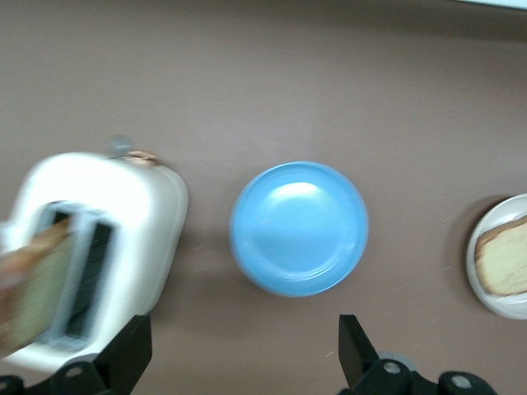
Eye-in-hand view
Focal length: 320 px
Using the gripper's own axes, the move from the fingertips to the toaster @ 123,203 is 0.132 m to the left, 0.046 m up and 0.159 m forward.
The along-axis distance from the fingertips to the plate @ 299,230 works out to 0.323 m.
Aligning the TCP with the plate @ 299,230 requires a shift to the right.
